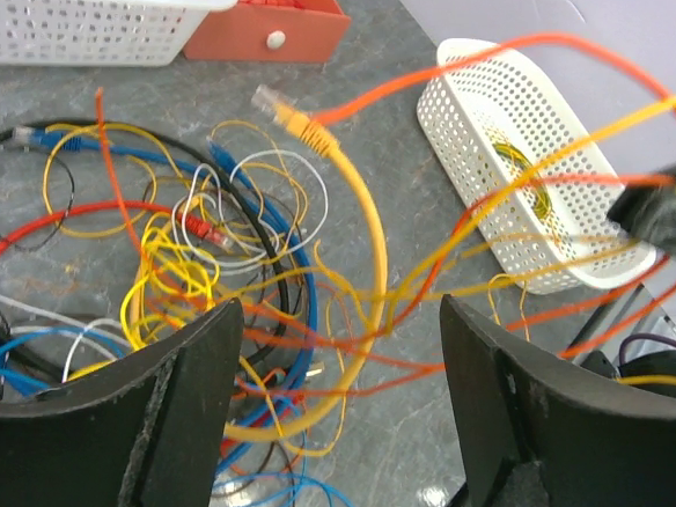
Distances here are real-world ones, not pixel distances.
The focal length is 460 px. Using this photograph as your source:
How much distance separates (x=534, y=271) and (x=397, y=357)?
19.4cm

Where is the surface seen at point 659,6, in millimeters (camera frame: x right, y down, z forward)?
(397, -306, 548)

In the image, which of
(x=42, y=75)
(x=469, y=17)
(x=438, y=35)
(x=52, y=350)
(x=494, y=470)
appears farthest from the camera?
(x=438, y=35)

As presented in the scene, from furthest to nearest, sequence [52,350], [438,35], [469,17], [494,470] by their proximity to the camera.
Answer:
[438,35], [469,17], [52,350], [494,470]

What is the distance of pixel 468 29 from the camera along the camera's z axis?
0.726 meters

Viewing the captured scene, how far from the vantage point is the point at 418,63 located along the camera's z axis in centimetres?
67.4

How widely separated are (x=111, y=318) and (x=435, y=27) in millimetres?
700

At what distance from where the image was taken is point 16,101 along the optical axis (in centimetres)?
36.0

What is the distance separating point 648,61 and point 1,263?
0.730m

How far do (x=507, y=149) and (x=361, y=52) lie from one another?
24.7 cm

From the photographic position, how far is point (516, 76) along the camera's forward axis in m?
0.660

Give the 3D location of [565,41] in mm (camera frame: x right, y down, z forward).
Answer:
(324, -303, 633)

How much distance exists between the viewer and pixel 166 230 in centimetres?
35.9

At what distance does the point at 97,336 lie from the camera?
0.302 meters

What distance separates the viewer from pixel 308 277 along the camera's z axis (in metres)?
0.389

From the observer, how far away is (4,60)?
0.356 m

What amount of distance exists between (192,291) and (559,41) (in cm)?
61.7

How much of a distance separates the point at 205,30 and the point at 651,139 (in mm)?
580

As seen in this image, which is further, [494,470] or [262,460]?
[262,460]

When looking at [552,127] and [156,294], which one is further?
[552,127]

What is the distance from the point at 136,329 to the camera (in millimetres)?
310

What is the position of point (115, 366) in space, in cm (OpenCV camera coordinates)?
(-4.5, 2.3, 9.2)

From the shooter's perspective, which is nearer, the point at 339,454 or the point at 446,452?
the point at 339,454
